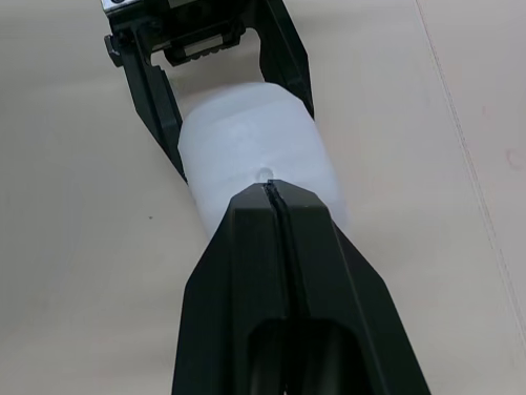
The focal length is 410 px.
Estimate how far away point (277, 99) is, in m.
0.133
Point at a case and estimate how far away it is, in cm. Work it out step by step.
Pixel: (253, 149)
Edge pixels: (189, 189), (324, 146)
Size in the image = sqrt((324 - 189)^2 + (189 - 146)^2) = 142 px
Actual size ≈ 4.3 cm
Distance = focal length * actual size / size in the image = 410 * 4.3 / 142 = 12.4 cm
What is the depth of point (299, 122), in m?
0.129
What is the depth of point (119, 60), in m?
0.180
